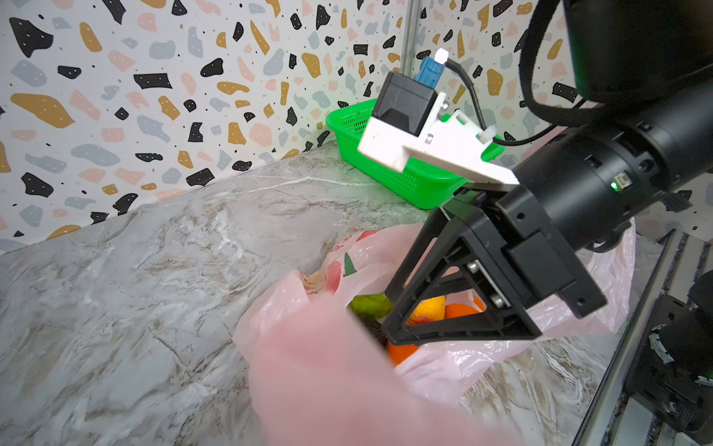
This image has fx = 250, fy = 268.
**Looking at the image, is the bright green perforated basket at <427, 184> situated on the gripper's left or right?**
right

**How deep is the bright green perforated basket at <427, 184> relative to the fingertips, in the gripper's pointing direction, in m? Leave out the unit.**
0.391

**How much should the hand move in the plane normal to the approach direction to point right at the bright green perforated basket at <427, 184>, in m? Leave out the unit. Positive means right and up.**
[0.140, -0.049]

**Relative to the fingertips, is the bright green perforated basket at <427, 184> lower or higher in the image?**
higher

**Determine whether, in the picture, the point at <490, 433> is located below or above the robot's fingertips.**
below

